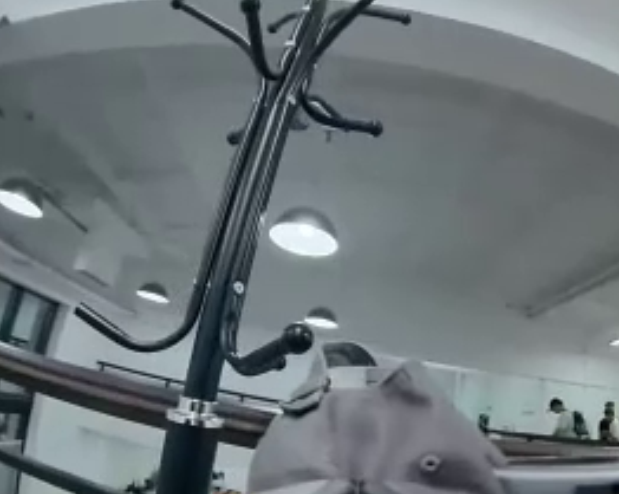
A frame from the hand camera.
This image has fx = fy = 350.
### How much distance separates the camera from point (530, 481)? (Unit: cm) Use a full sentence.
Judging by eye, point (530, 481) is 10.5 cm from the camera.

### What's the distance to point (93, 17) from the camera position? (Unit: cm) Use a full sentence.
Measured from the camera, point (93, 17) is 119.3 cm away.

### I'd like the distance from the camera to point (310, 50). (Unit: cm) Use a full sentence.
From the viewpoint of this photo, point (310, 50) is 47.3 cm away.

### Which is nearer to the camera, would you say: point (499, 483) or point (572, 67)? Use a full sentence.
Out of point (499, 483) and point (572, 67), closest to the camera is point (499, 483).

